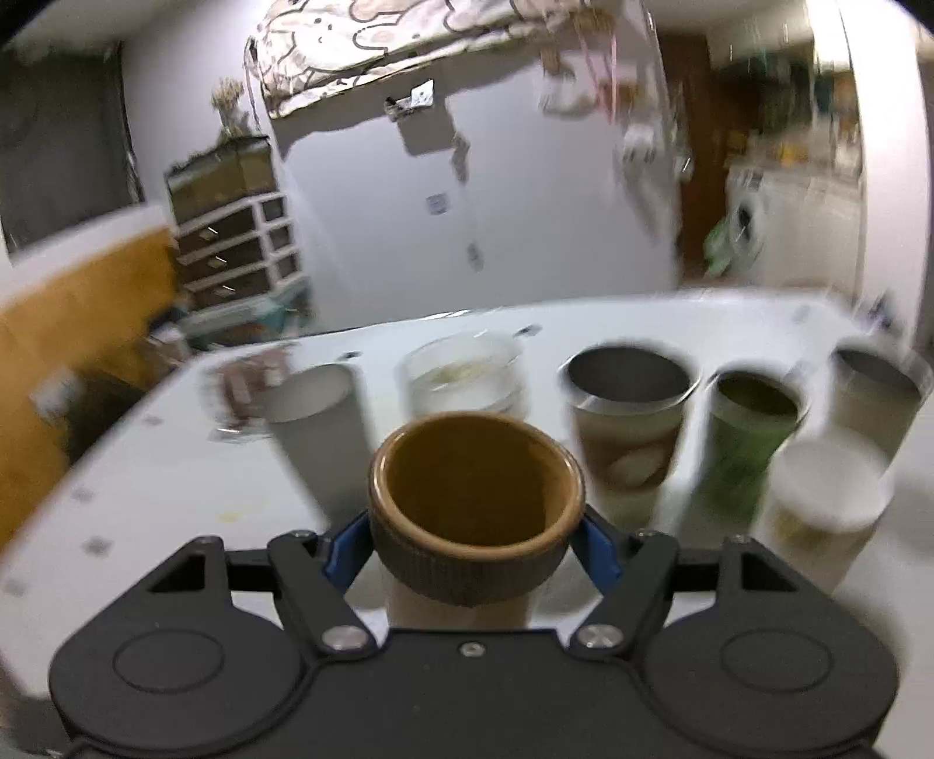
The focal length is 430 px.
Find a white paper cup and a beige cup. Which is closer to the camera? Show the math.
White paper cup: pixel (828, 491), depth ≈ 14.0 cm
Beige cup: pixel (637, 388), depth ≈ 26.9 cm
Depths: 14.0 < 26.9
Answer: white paper cup
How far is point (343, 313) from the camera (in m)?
1.372
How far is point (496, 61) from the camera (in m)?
0.893
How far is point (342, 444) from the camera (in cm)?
27.2
